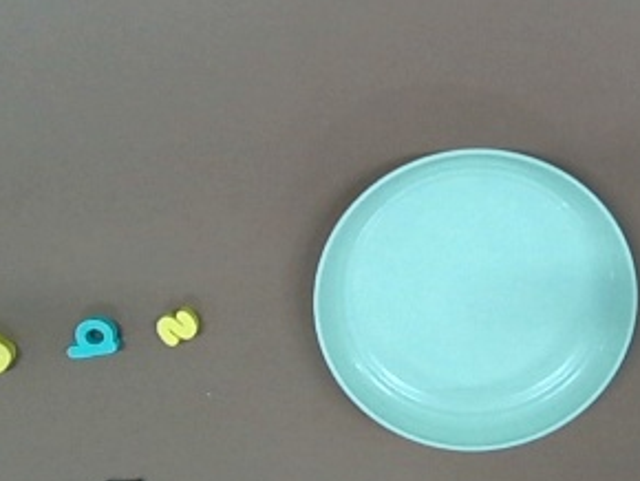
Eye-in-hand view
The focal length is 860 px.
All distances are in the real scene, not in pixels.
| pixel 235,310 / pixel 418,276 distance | 12.0 centimetres |
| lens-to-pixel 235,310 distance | 56.6 centimetres |
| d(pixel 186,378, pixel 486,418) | 19.8 centimetres |
